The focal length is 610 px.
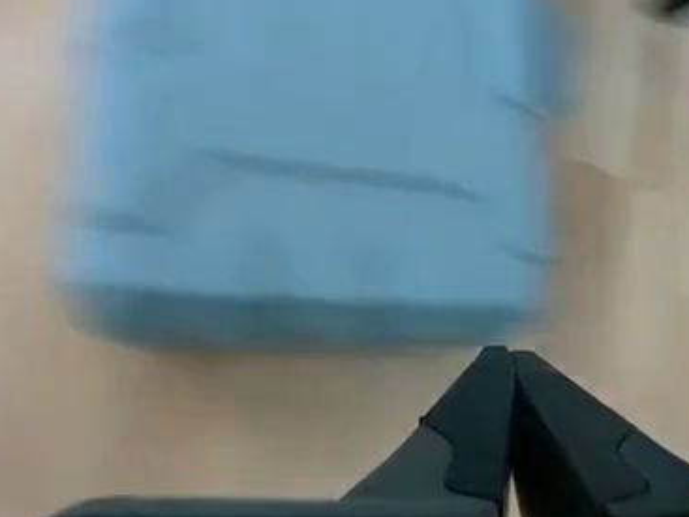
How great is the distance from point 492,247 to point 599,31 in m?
0.148

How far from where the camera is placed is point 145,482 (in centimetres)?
17.6

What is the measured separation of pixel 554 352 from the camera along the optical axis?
8.40 inches

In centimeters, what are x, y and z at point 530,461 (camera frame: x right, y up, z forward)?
(2.6, -2.8, 8.1)

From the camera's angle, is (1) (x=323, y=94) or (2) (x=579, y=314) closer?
(1) (x=323, y=94)

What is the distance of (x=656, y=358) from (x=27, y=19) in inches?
9.45

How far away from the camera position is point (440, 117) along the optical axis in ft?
0.517

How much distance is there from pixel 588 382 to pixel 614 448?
165 millimetres

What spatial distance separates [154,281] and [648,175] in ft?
0.658

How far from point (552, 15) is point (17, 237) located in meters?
0.204

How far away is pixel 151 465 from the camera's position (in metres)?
0.177

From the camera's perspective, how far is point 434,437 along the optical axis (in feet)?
0.230

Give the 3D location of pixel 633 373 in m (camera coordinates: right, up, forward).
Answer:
(0.112, -0.045, 0.221)

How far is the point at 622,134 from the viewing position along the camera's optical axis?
0.239 meters

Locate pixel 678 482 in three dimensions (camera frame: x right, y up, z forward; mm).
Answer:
(33, -22, 56)

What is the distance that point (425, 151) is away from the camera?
0.155 m

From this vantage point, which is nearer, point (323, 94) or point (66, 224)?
point (323, 94)

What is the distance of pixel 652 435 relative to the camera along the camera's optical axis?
8.59 inches

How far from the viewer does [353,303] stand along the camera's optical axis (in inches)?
5.79

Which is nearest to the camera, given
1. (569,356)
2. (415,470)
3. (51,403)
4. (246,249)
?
(415,470)

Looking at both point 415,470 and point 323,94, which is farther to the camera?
point 323,94

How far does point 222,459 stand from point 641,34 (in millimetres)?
238

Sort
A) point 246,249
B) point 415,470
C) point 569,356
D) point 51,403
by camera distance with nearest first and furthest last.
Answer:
point 415,470
point 246,249
point 51,403
point 569,356
